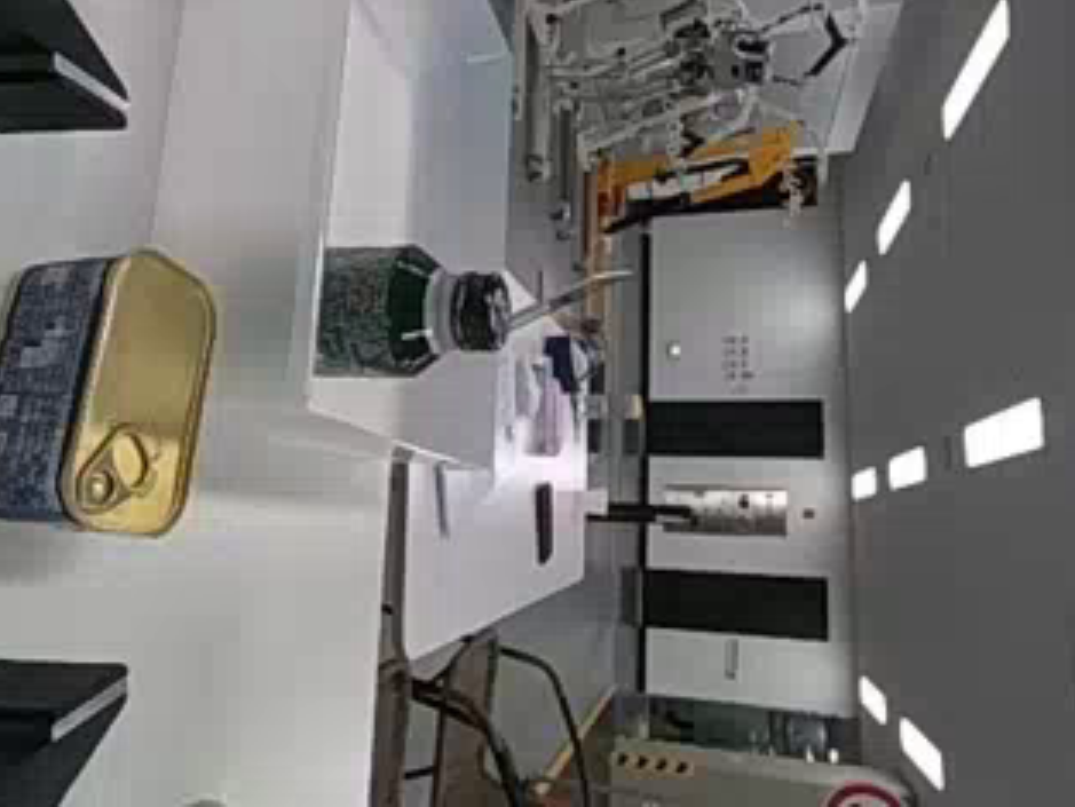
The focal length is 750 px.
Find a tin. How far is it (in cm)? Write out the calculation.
Pixel: (142, 396)
Opposite edges: (70, 524), (114, 259)
Size in pixels = √((114 - 70)² + (524 - 259)²) = 269 px
Real size ≈ 9.1 cm
Depth = focal length · real size / size in pixels = 750 · 9.1 / 269 = 25.4 cm
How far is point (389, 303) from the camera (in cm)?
35.0
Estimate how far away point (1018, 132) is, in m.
4.101
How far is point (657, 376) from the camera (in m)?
7.558
